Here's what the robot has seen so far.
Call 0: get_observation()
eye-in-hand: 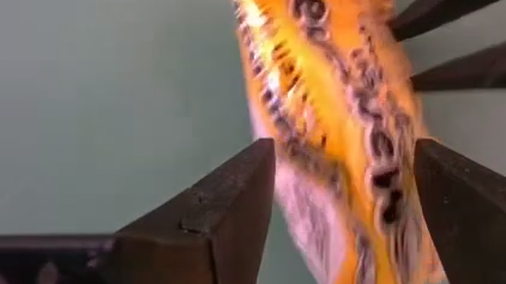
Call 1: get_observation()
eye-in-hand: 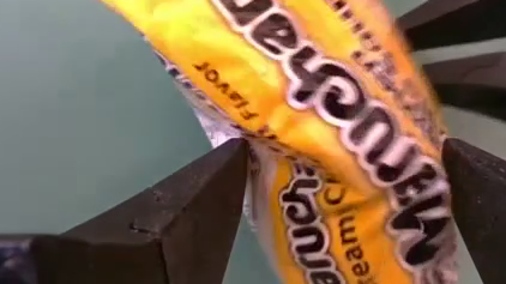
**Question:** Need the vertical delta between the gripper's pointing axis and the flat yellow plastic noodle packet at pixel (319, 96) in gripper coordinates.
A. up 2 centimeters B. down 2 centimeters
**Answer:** A.

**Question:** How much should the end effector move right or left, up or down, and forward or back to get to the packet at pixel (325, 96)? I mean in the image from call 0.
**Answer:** Left 1 centimeter / up 2 centimeters / back 1 centimeter

